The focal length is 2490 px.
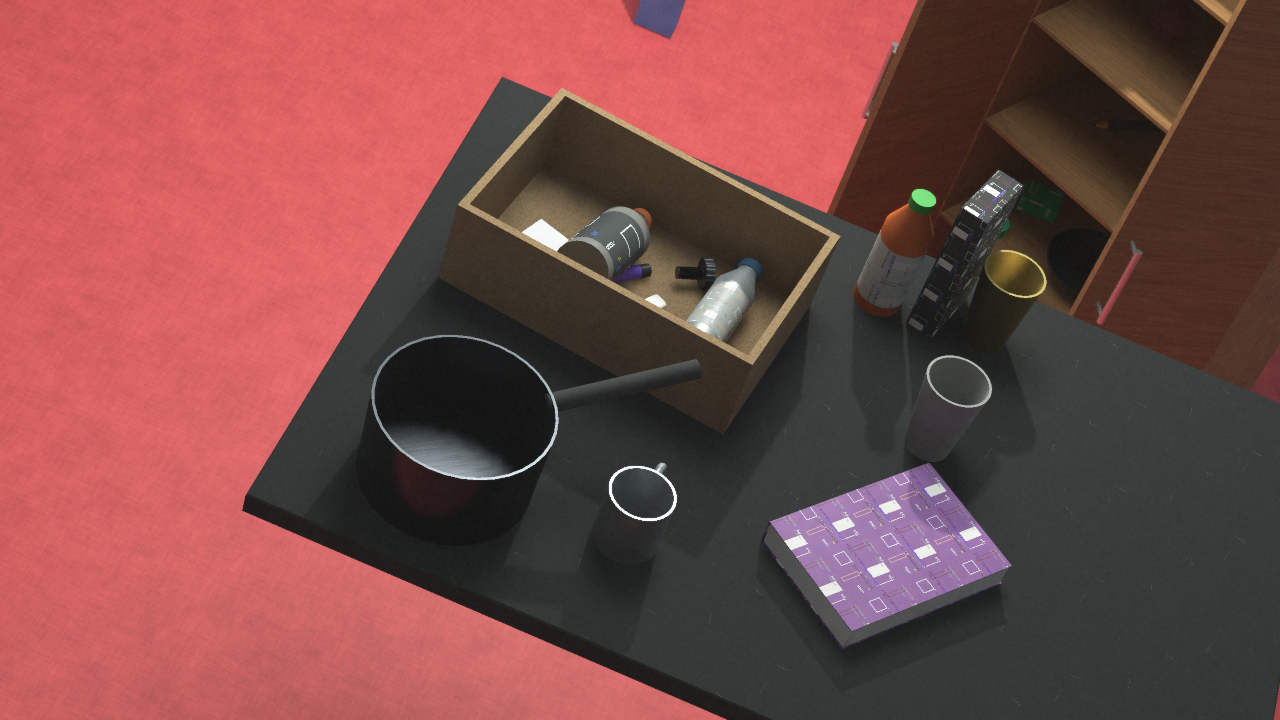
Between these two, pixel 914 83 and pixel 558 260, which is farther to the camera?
pixel 914 83

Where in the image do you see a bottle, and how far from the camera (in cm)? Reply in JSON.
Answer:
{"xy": [896, 256], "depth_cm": 296.0}

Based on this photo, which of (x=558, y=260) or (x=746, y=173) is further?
(x=746, y=173)

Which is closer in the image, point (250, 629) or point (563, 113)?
point (563, 113)

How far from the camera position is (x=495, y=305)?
287.5cm

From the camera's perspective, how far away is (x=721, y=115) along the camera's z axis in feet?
15.295

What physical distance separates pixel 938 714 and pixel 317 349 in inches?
65.30

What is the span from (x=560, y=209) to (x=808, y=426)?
1.354 ft

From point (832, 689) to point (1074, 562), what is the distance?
37.9 centimetres

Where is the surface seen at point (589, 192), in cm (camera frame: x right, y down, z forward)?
(-6.2, -20.5, 304.6)

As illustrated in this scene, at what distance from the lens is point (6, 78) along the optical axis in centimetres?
425.4

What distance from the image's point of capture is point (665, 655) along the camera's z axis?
2604 millimetres

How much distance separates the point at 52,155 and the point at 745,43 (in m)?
1.387

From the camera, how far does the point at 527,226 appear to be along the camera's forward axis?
2.979m

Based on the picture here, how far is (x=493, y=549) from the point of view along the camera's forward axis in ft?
8.664

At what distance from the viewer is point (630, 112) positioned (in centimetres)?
460.2

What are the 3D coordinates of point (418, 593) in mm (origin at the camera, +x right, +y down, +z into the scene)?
(-333, 351, 3742)

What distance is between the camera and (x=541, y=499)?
270.4cm
